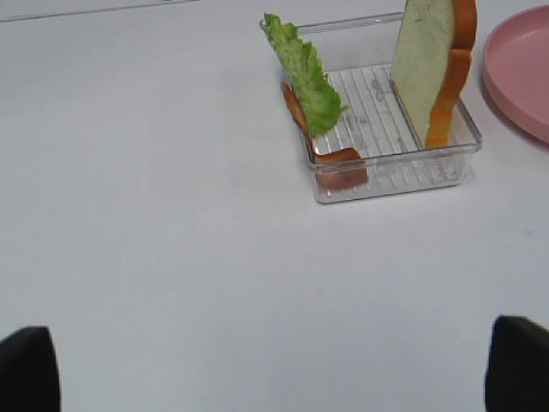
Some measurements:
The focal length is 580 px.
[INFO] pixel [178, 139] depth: 53.3cm
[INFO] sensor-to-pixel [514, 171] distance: 48.8cm
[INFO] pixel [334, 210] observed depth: 46.9cm
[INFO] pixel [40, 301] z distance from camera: 42.5cm
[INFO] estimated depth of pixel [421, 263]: 43.1cm
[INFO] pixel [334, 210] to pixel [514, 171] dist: 15.5cm
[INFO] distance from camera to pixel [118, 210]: 47.9cm
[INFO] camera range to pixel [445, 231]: 44.9cm
